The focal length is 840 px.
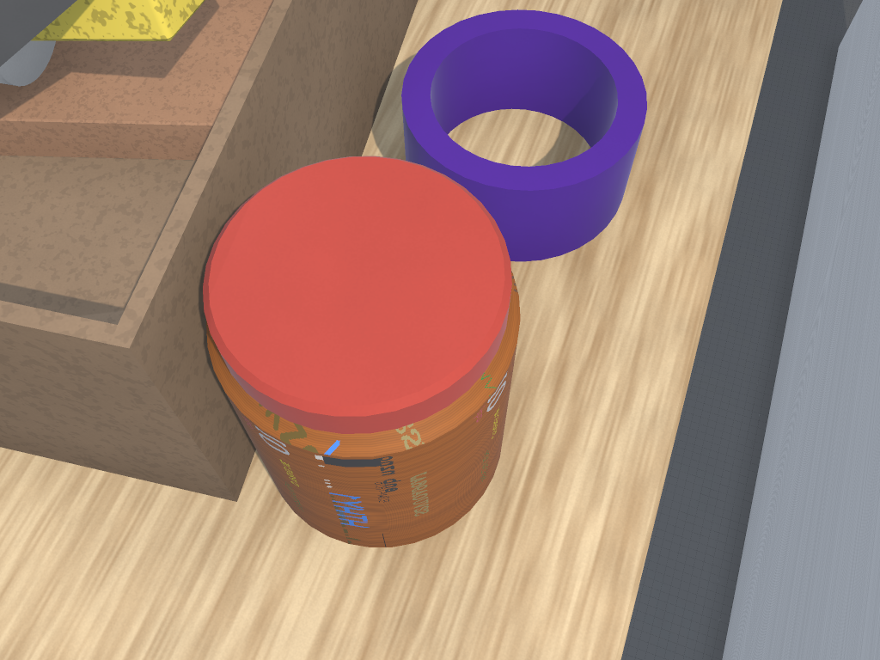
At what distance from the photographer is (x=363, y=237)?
227 millimetres

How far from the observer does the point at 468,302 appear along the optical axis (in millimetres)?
217

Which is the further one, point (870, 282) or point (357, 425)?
point (870, 282)

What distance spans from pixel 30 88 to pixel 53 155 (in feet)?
0.099

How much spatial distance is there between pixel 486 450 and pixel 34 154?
26.2 cm

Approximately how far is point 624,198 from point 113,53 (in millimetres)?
241

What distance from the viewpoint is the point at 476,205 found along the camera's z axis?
23.2 cm

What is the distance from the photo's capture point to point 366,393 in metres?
0.204

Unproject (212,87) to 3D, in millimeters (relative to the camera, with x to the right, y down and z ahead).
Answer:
(-101, -108, 374)

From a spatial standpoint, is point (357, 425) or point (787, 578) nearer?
point (357, 425)

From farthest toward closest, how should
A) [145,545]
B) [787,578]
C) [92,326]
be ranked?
[787,578]
[145,545]
[92,326]

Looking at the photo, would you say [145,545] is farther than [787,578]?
No

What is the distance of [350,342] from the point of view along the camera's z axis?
211mm

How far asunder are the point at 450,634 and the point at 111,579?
12.1 centimetres

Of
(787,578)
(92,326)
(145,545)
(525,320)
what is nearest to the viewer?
(92,326)

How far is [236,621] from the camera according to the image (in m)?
0.289

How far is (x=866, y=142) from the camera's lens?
1165 mm

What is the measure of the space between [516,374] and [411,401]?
0.135 m

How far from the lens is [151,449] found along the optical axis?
277mm

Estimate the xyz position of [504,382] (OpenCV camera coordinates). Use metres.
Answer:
(0.018, 0.015, 0.235)

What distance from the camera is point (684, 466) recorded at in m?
1.199

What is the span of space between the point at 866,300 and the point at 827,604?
35.2 cm

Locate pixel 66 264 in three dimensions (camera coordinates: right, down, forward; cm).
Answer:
(-15.8, -2.8, 35.8)
